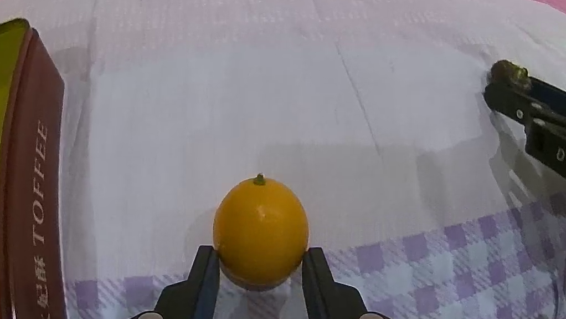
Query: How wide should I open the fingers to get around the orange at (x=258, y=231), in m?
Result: Roughly 0.033 m.
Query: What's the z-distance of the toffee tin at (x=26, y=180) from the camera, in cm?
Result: Maybe 11.5 cm.
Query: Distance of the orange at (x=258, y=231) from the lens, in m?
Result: Looks like 0.106 m.
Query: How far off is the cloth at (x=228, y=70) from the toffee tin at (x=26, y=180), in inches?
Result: I get 4.7 in.
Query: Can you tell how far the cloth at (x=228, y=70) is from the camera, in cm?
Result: 18.3 cm or so.
